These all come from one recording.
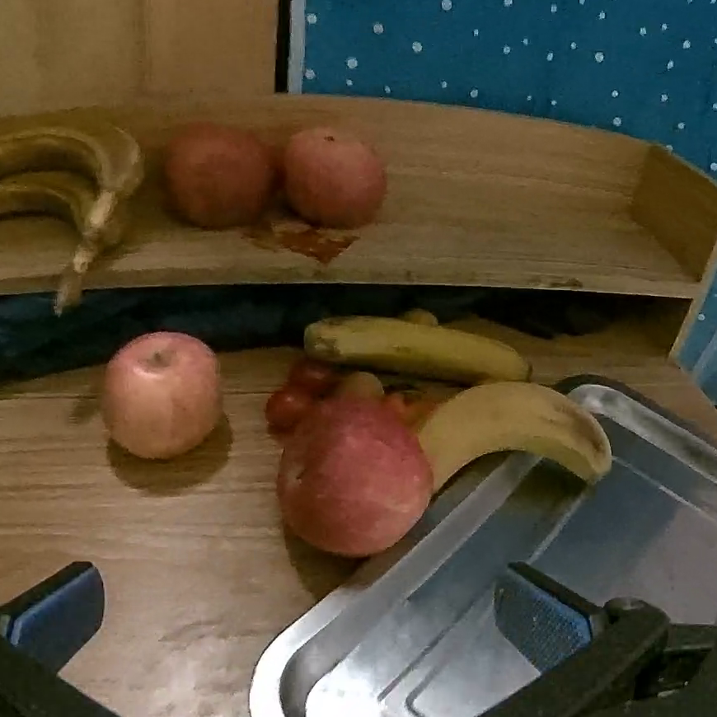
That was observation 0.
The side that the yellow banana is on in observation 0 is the left.
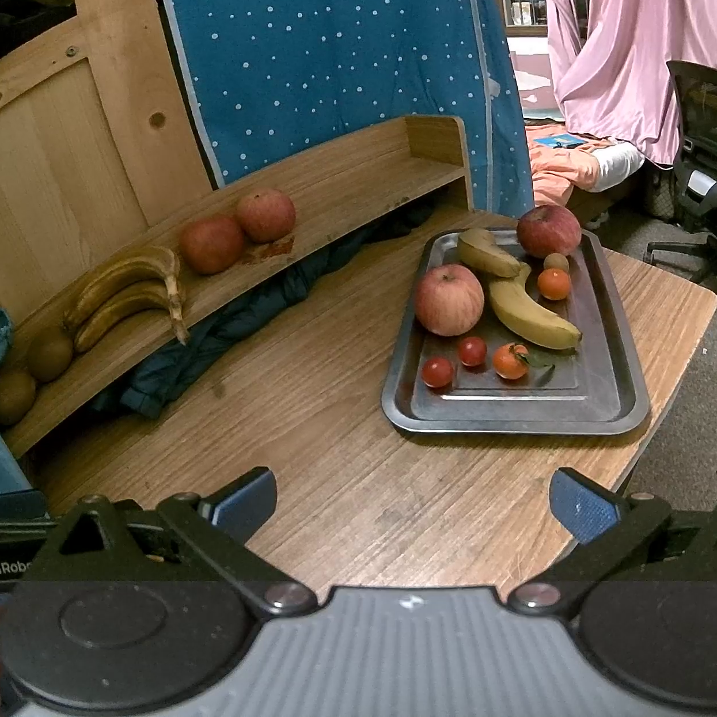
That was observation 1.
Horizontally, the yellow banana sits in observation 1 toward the right.
